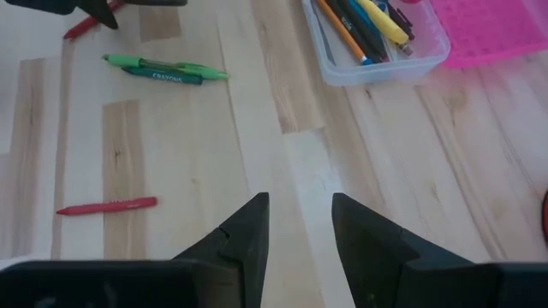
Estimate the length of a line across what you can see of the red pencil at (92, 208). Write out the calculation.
Actual size ≈ 9.0 cm
Endpoints: (56, 213), (157, 201)
Apparent size = √((157 - 56)² + (213 - 201)²) = 102 px
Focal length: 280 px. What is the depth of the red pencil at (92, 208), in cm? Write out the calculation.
Depth = focal length × actual size / apparent size = 280 × 9.0 / 102 = 24.7 cm
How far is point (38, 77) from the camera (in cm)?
29.8
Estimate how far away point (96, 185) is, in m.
0.260
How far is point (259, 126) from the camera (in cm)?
28.5
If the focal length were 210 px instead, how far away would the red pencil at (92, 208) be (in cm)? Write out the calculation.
Depth = focal length × actual size / apparent size = 210 × 9.0 / 102 = 18.5 cm
